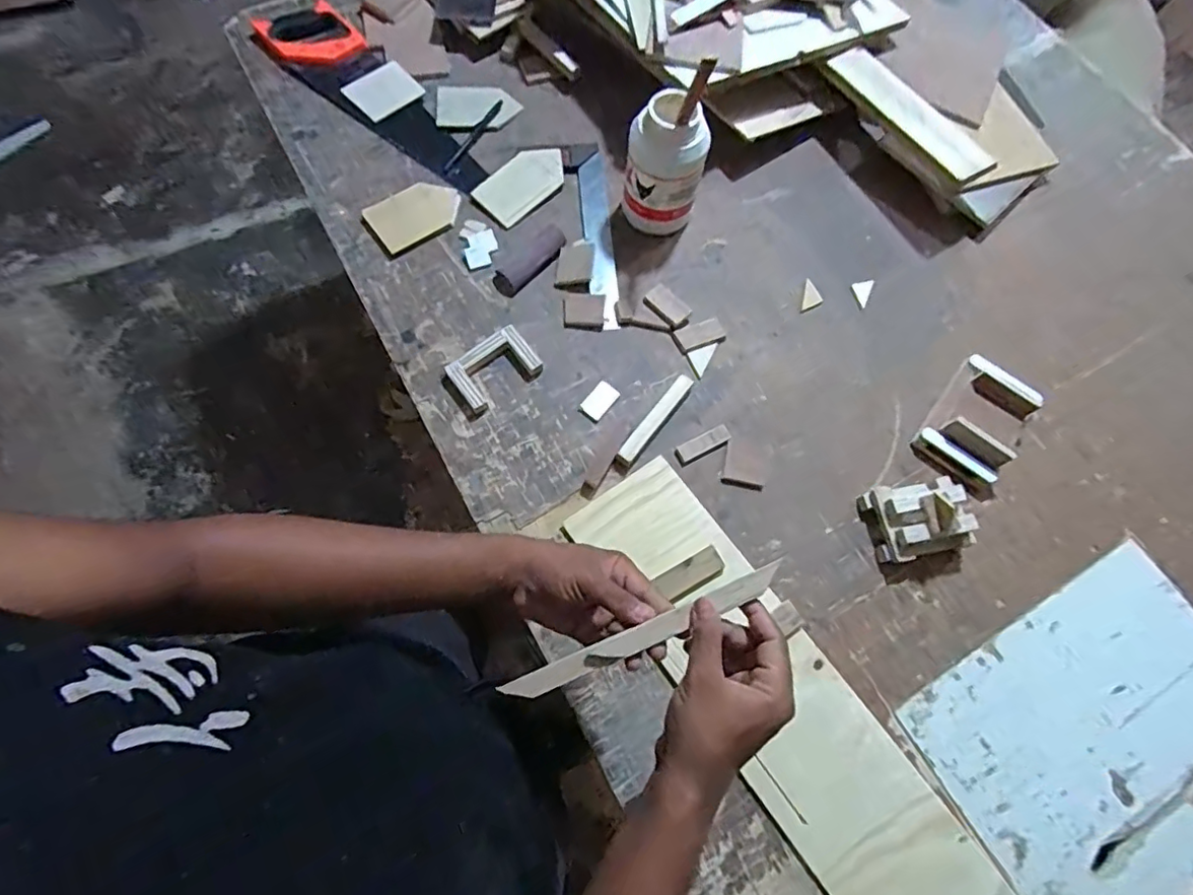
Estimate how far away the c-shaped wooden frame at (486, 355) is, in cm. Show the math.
Edges: (456, 394), (530, 345)
True size ≈ 10.8 cm
Size in the image = √((530 − 456)² + (394 − 345)²) = 89 px
Focal length ≈ 590 px
Depth = focal length × true size ÷ size in the image = 590 × 10.8 ÷ 89 = 71.6 cm
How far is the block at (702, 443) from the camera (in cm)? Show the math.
Edges: (676, 458), (729, 430)
True size ≈ 7.1 cm
Size in the image = √((729 − 676)² + (458 − 430)²) = 60 px
Depth = focal length × true size ÷ size in the image = 590 × 7.1 ÷ 60 = 69.8 cm
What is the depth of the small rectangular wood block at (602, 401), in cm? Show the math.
Edges: (612, 386), (586, 416)
True size ≈ 4.8 cm
Size in the image = √((612 − 586)² + (416 − 386)²) = 40 px
Depth = focal length × true size ÷ size in the image = 590 × 4.8 ÷ 40 = 70.8 cm
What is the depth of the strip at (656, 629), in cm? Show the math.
Edges: (500, 693), (779, 565)
True size ≈ 23.5 cm
Size in the image = √((779 − 500)² + (693 − 565)²) = 307 px
Depth = focal length × true size ÷ size in the image = 590 × 23.5 ÷ 307 = 45.2 cm
